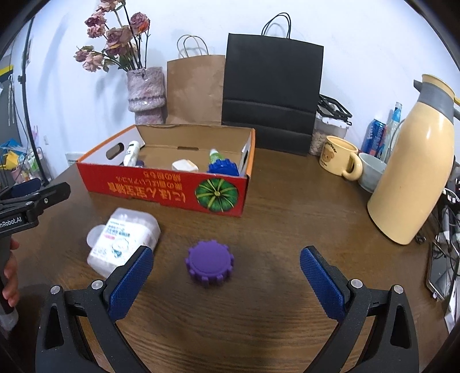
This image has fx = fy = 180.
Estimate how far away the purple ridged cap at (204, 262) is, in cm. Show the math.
True size: about 5.2 cm
Endpoints: (186, 266), (234, 258)
Size in pixels = sqrt((234 - 186)^2 + (266 - 258)^2) = 49 px
Distance from the camera = focal length * true size / size in pixels = 180 * 5.2 / 49 = 19.1 cm
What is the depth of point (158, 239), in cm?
21.5
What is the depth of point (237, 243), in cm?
21.9
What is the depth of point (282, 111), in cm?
40.4
